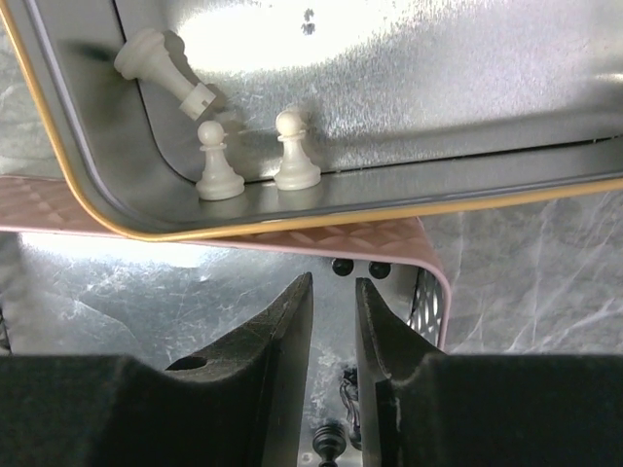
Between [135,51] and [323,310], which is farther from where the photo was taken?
[323,310]

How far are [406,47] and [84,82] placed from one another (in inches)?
3.76

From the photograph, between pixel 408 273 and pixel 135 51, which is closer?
pixel 135 51

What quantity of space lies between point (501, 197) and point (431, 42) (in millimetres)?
66

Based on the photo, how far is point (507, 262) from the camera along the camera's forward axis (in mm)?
166

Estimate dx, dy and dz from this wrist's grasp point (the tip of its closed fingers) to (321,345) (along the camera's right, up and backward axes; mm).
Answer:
(-3, -31, -34)

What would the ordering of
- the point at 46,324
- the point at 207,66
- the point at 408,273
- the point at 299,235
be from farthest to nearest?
the point at 46,324
the point at 408,273
the point at 207,66
the point at 299,235

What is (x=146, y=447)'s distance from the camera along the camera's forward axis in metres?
0.037

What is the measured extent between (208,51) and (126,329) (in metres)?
0.119

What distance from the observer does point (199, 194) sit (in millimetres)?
143

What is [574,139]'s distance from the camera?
0.143 meters

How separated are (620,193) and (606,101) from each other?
0.038m

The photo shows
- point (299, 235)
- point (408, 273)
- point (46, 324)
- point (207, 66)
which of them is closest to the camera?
point (299, 235)

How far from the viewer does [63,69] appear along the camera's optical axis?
10.5 cm

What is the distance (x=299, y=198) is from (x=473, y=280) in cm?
8.8

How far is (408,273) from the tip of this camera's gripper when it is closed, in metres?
0.036

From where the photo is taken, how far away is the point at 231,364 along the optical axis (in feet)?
0.240

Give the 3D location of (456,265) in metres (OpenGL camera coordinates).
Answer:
(0.059, -0.013, -0.168)

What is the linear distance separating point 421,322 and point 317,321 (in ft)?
0.144

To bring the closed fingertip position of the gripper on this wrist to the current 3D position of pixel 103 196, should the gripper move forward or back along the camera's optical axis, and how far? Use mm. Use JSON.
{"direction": "back", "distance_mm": 38}

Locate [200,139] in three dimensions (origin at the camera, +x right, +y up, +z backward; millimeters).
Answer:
(-39, 33, -154)

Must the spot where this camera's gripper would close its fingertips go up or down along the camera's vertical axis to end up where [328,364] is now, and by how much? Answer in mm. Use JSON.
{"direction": "down", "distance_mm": 40}

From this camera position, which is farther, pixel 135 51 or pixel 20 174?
pixel 20 174

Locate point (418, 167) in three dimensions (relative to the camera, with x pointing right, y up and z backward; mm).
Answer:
(38, 23, -148)

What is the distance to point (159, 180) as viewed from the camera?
0.146 metres

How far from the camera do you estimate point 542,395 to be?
30mm

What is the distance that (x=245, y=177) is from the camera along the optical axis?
0.514ft
